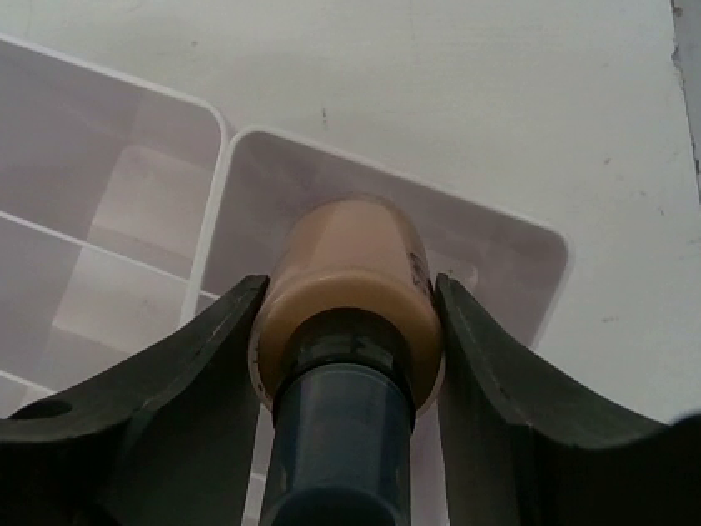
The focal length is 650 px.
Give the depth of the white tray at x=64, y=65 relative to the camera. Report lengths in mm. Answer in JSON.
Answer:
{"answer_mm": 189}
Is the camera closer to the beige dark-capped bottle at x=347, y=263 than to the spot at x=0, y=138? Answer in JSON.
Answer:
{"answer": true}
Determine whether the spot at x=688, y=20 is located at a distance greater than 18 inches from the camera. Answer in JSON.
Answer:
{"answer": false}
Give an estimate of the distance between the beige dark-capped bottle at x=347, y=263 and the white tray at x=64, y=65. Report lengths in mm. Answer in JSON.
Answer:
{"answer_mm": 122}
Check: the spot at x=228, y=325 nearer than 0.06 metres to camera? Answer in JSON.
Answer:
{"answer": false}
